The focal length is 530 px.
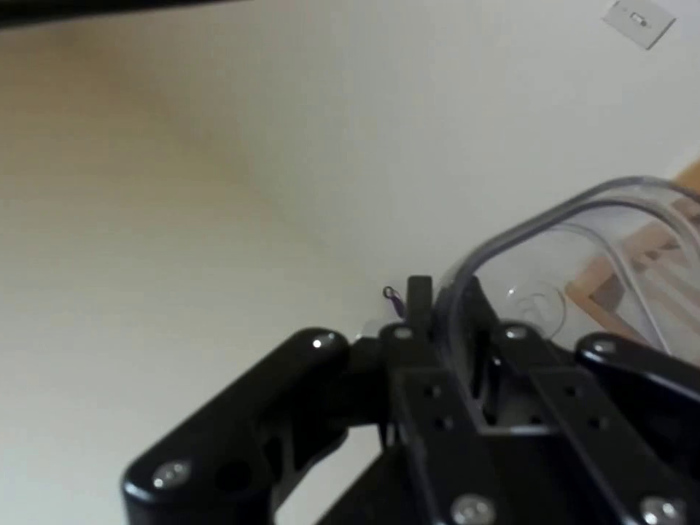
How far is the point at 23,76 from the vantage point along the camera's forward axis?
4.773ft

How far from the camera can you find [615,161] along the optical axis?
46.48 inches

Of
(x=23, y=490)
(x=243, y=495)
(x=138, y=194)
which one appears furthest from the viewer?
(x=138, y=194)

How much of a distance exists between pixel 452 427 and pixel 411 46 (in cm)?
130.3

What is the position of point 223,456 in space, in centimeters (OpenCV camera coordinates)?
(-2.1, 3.2, 8.8)

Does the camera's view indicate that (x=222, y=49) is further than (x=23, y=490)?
Yes

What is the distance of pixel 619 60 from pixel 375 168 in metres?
0.611

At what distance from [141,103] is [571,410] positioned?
5.752 feet

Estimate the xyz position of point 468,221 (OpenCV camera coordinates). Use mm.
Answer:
(307, -107, 1390)

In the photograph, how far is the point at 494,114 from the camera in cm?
125.1

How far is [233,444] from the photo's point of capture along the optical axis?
0.298 feet

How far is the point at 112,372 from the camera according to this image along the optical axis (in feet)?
3.376

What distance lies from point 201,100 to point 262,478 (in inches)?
64.84

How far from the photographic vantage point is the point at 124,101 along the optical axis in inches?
62.73

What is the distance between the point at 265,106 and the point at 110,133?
0.435m

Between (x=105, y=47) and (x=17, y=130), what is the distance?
1.604 feet

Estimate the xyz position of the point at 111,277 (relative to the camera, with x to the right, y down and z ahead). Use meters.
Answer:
(-0.525, 0.033, 1.175)

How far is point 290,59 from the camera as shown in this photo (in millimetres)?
1416

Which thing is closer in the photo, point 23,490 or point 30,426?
point 23,490

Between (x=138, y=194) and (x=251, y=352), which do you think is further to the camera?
(x=138, y=194)

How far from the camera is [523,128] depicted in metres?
1.234

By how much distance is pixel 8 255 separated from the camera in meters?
1.086

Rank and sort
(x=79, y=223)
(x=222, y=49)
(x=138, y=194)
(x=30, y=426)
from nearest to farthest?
(x=30, y=426) < (x=79, y=223) < (x=138, y=194) < (x=222, y=49)
